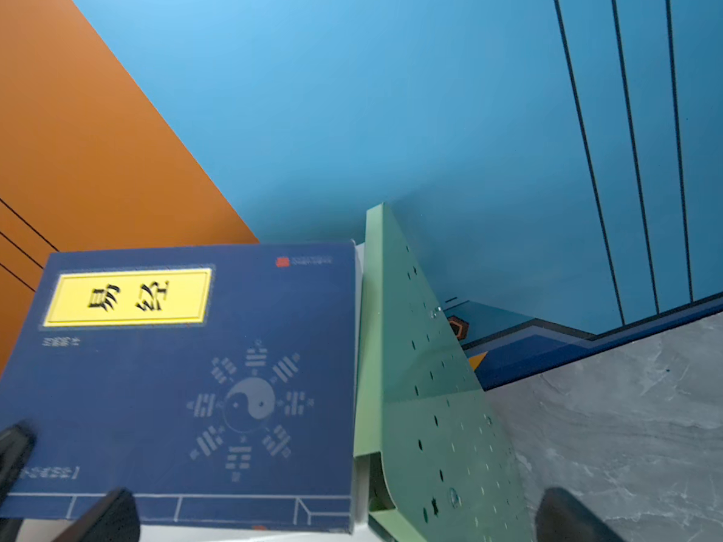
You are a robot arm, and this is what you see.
Operator: How far does the hand need to go straight ahead to be even with the blue book?
a) 97 millimeters
b) 45 millimeters
c) 21 millimeters
Robot: a)
Operator: In which lateral direction, left or right, does the blue book sit relative to the gripper?
a) left
b) right
Robot: a)
Operator: Say whether the arm needs to shift left or right to align with the yellow label.
a) left
b) right
Robot: a)
Operator: how far ahead of the gripper tips is the yellow label along its axis
a) 70 millimeters
b) 288 millimeters
c) 142 millimeters
d) 34 millimeters
Robot: c)
